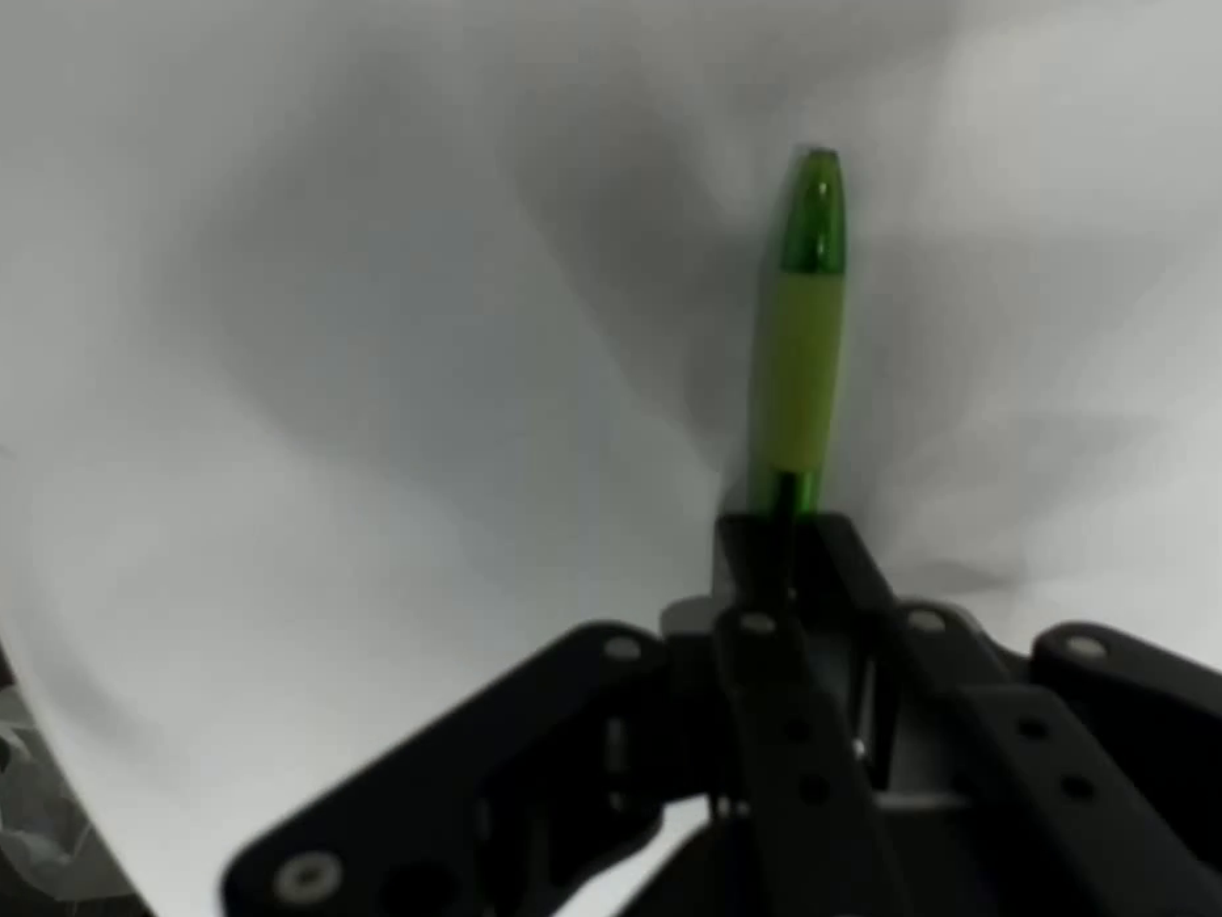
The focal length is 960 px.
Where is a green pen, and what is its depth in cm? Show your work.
Position in the image: (800, 332)
Endpoints: (782, 514), (816, 150)
Span in the image = sqrt((816 - 782)^2 + (514 - 150)^2) = 366 px
True span: about 5.7 cm
Depth = focal length * true span / span in the image = 960 * 5.7 / 366 = 15.0 cm
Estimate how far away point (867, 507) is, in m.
0.166
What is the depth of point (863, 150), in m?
0.141
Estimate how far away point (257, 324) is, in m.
0.155
